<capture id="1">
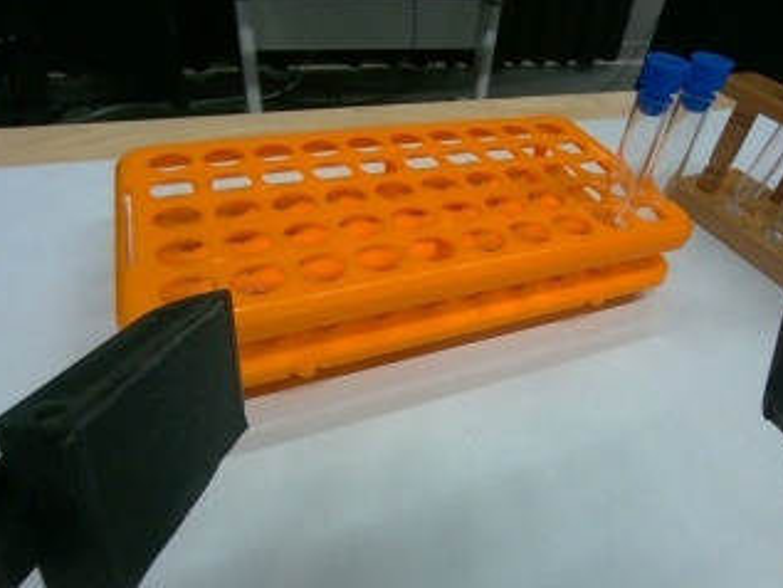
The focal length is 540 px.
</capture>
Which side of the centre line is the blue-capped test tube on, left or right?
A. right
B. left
A
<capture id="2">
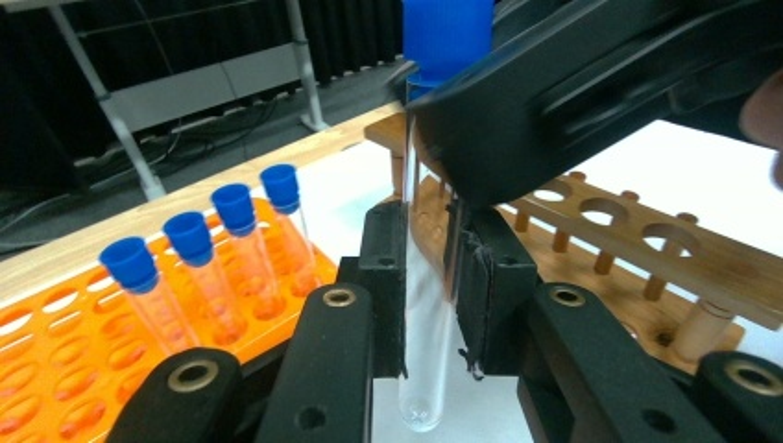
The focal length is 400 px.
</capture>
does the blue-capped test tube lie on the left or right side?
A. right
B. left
B
